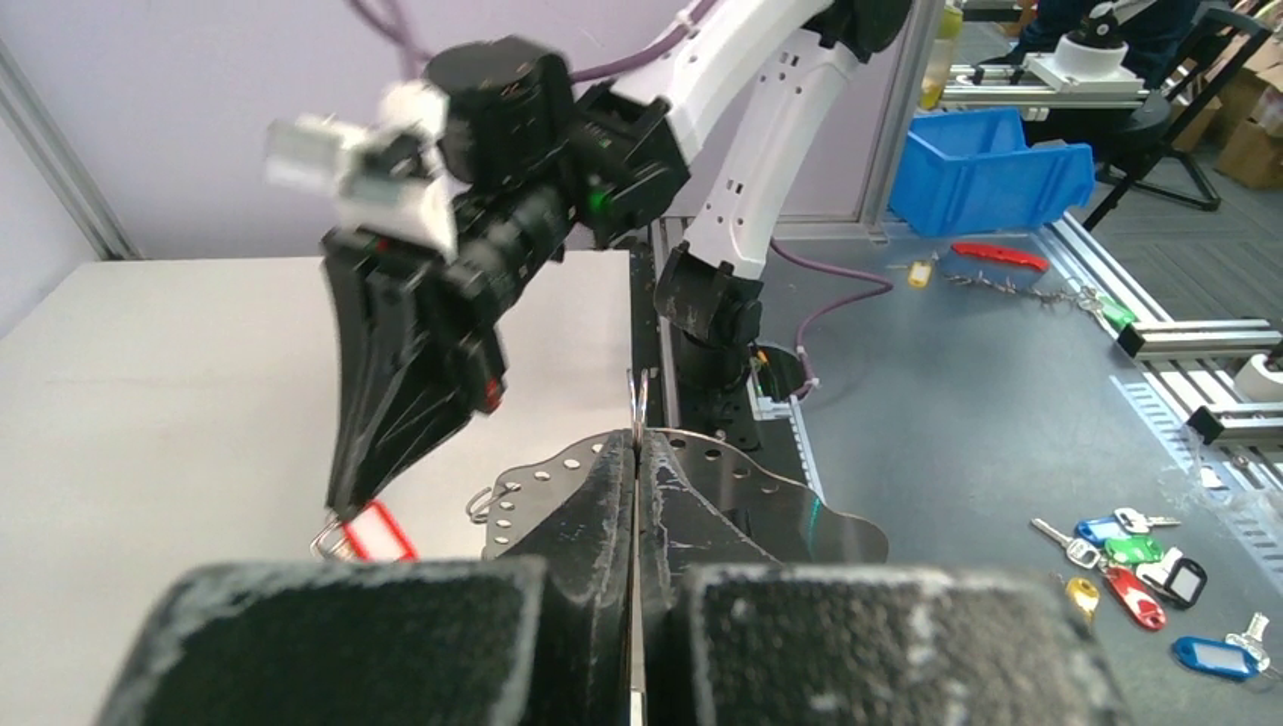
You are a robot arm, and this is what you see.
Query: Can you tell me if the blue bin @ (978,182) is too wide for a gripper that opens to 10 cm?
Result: Yes.
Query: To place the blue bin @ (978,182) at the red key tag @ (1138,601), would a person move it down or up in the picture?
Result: Down.
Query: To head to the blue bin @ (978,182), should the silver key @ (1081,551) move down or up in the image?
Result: Up.
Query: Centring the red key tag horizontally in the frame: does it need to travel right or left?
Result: Left.
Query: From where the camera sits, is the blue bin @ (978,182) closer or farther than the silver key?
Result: Farther.
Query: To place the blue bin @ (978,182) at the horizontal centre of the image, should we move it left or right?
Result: Left.
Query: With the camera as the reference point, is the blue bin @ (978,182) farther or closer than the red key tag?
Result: Farther.
